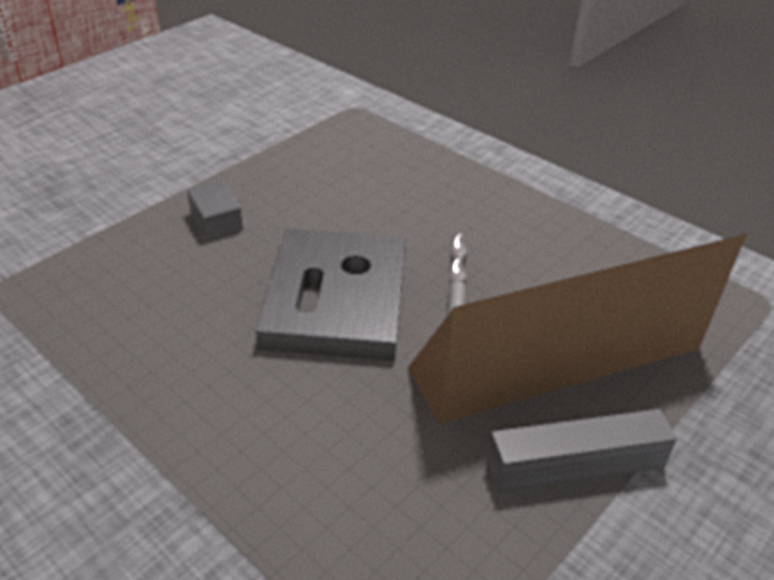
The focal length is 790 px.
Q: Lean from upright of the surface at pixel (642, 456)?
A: about 0°
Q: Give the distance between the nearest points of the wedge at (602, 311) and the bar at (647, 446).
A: about 28 mm
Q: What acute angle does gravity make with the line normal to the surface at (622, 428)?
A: about 0°
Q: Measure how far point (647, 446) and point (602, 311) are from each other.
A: about 66 mm
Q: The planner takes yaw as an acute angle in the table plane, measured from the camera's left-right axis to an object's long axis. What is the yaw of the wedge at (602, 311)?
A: about 22°
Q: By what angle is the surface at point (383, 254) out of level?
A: about 0°
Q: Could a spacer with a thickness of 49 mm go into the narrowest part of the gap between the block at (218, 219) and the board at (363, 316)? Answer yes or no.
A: no
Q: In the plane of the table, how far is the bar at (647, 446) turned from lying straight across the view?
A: about 12°
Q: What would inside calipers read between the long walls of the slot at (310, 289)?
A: about 12 mm
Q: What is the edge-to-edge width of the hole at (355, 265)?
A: about 19 mm
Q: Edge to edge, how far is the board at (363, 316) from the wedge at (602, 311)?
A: about 8 mm
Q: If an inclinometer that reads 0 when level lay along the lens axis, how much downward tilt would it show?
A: about 41°
